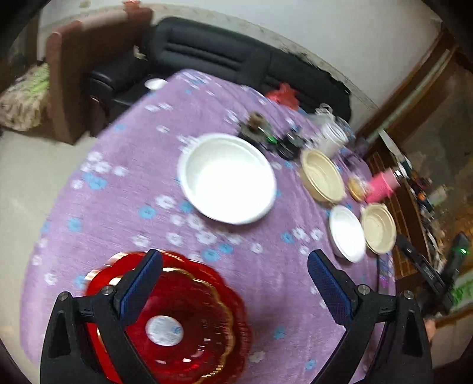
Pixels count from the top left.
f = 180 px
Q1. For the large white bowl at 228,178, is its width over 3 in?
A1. yes

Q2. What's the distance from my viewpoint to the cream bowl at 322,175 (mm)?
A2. From where the picture was taken, the cream bowl at 322,175 is about 459 mm away.

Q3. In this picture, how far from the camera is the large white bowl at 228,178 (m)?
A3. From where the picture was taken, the large white bowl at 228,178 is about 0.319 m away.

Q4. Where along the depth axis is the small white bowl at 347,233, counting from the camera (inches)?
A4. Along the camera's viewing axis, the small white bowl at 347,233 is 14.7 in out.

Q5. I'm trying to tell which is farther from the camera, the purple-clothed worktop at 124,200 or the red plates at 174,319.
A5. Ranking the purple-clothed worktop at 124,200 and the red plates at 174,319 by depth, the farther comes out as the purple-clothed worktop.

